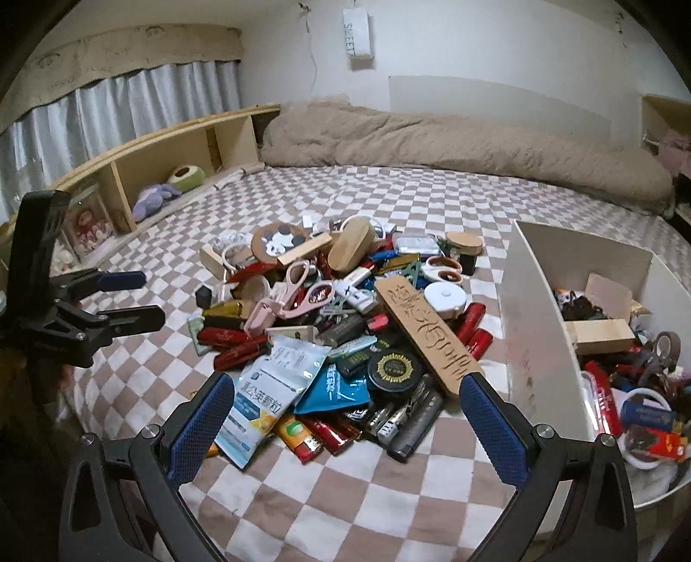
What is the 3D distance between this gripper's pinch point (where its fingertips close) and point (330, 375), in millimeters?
115

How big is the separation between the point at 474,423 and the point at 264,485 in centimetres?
17.6

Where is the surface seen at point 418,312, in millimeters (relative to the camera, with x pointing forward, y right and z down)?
(277, 75, 16)

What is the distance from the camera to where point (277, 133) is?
3.302ft

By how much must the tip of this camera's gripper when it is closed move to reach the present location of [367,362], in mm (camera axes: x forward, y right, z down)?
(114, 17, 24)

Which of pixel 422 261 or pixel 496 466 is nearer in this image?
pixel 496 466

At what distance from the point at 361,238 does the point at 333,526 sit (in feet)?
1.113

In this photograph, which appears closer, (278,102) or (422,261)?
(422,261)

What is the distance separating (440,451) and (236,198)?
0.865 m

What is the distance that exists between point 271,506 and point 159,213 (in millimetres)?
937

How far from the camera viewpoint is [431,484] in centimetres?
16.1

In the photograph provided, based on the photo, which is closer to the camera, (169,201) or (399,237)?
(399,237)

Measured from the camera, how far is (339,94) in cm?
103.6

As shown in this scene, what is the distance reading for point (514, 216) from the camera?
0.524m

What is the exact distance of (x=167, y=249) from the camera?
53.5 centimetres

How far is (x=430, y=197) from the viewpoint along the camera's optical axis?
63.2 centimetres

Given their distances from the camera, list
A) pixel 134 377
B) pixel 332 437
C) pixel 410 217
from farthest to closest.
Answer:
pixel 410 217 → pixel 134 377 → pixel 332 437

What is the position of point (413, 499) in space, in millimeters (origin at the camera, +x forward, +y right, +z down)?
(153, 49, 150)

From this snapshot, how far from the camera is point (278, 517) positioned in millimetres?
146

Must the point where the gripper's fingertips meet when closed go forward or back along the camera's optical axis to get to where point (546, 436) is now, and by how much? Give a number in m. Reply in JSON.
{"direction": "back", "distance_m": 0.072}

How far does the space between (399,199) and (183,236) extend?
57.0 cm

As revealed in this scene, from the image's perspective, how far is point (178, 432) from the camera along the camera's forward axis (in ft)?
0.207

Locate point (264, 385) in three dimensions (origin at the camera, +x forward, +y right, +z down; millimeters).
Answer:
(229, -78, 81)

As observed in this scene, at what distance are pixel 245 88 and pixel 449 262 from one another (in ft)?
5.260

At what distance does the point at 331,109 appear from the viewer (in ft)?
3.107

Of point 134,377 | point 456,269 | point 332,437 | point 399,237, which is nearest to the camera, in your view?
point 332,437

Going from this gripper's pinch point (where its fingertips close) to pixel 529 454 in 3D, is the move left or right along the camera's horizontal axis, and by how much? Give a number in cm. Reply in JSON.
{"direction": "right", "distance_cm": 5.2}
